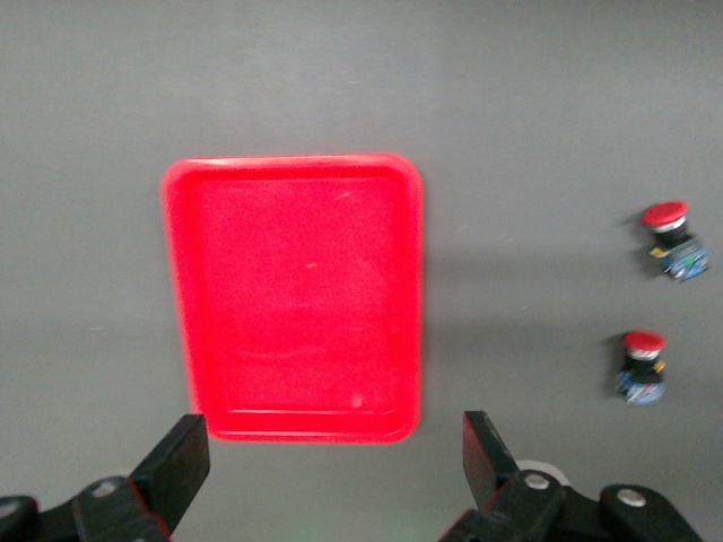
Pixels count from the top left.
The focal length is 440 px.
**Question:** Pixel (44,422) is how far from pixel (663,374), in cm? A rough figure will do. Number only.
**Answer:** 78

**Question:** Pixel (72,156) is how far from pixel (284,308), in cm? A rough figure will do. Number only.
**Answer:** 29

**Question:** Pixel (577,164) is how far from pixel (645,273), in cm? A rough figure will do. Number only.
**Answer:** 15

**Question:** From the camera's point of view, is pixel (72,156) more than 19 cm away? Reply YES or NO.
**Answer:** YES

